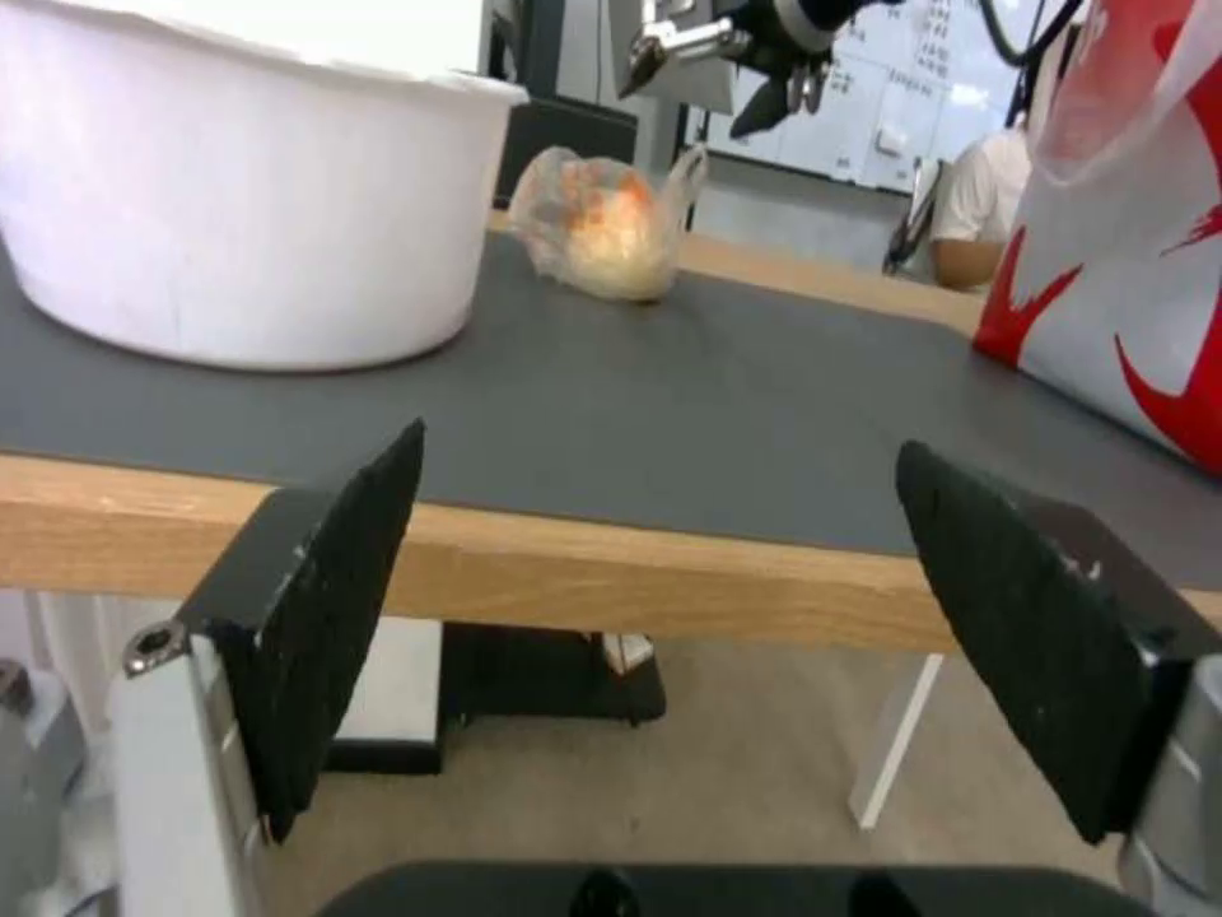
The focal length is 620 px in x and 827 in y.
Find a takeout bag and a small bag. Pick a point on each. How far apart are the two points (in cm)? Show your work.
Takeout bag: at (1120, 254), depth: about 42.1 cm
Small bag: at (605, 234), depth: about 41.4 cm
Offset across the image: about 35.4 cm
Depth offset = 42.1 - 41.4 = 0.7 cm
Straight-line distance = sqrt(offset across the image^2 + depth offset^2) = sqrt(35.4^2 + 0.7^2) = 35.4 cm
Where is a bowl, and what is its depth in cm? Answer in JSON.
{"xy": [241, 192], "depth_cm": 20.6}
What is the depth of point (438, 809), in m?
1.047
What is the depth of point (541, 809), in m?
1.081
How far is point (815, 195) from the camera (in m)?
3.085
